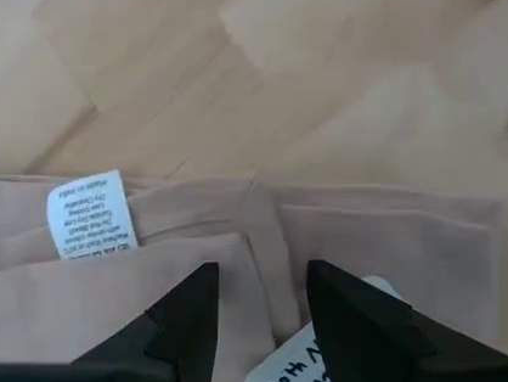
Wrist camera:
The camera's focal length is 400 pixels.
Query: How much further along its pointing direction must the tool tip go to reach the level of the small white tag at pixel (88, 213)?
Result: approx. 1.6 centimeters
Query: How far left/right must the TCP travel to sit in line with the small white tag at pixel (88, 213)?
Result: 5.3 centimeters to the left
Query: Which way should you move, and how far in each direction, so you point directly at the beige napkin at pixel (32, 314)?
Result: 7.3 centimeters to the left, 1.9 centimeters down
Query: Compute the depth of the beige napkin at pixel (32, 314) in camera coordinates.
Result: approx. 12.5 centimeters
